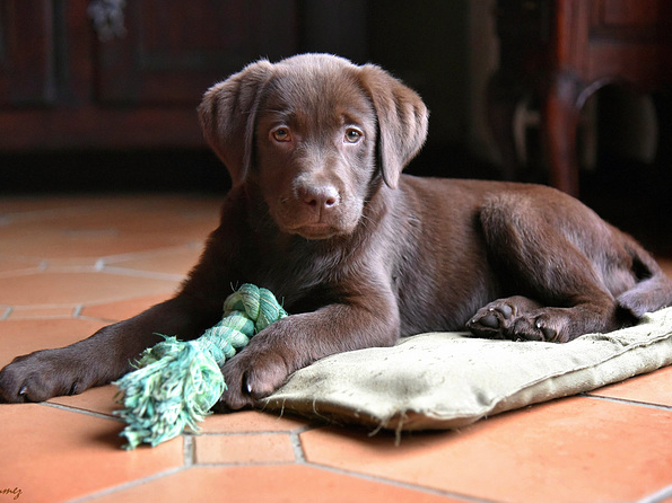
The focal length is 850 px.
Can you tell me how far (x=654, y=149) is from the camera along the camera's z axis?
5232 millimetres

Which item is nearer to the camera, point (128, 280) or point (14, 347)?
point (14, 347)

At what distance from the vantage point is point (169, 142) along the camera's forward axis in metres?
6.31

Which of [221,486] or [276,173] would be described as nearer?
[221,486]

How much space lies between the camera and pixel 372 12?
6915 millimetres

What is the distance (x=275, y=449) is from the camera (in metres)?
1.73

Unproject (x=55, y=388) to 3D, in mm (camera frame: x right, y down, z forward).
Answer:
(-677, 332, 2048)

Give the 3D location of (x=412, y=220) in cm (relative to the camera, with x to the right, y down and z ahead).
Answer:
(25, -10, 273)

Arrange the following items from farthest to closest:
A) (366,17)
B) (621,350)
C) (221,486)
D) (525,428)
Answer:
(366,17), (621,350), (525,428), (221,486)

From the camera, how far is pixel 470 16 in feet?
20.3

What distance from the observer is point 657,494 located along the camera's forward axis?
1.52 meters

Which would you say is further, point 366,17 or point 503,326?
point 366,17

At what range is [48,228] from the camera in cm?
511

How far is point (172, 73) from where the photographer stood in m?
6.22

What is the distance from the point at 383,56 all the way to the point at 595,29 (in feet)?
10.5

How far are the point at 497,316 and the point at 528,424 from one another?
612 millimetres

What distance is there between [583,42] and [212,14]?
10.5 ft

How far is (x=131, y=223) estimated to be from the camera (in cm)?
529

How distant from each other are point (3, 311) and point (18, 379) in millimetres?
1130

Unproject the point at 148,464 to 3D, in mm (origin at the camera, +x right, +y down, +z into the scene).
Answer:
(-364, 413, 1646)

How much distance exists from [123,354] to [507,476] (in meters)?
1.07

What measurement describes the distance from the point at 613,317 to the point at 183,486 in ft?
4.95

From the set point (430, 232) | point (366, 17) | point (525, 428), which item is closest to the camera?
point (525, 428)
